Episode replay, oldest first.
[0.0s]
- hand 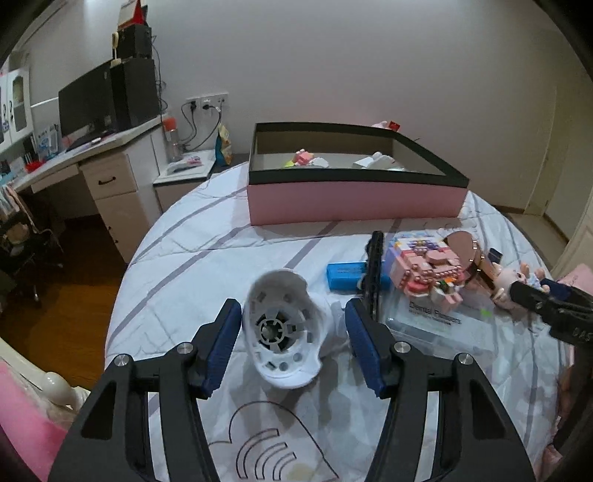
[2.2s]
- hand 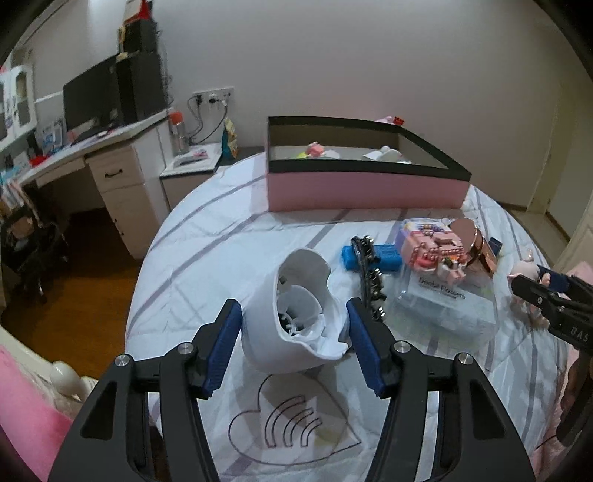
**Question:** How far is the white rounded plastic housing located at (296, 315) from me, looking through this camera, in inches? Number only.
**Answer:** 3.9

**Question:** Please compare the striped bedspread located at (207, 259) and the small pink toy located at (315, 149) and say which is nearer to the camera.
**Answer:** striped bedspread

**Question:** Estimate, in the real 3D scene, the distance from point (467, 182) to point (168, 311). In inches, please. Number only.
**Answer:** 14.6

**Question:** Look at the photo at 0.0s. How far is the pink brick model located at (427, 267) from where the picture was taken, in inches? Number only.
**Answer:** 4.5

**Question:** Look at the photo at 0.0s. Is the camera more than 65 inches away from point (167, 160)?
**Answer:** No.

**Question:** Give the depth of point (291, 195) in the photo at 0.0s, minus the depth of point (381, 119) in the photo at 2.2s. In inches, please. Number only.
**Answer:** -38.9

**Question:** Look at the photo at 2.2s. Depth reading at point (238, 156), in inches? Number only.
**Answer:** 45.4

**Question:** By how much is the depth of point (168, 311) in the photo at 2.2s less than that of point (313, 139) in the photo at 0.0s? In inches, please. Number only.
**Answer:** 9.5

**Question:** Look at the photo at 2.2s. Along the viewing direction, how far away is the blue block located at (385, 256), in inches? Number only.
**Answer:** 6.9

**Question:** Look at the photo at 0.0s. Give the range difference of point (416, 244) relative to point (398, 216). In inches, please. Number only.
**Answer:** -4.3

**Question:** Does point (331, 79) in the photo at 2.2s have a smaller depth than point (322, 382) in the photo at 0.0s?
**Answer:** No.

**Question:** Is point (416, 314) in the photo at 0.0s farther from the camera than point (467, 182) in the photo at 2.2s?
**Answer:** No.

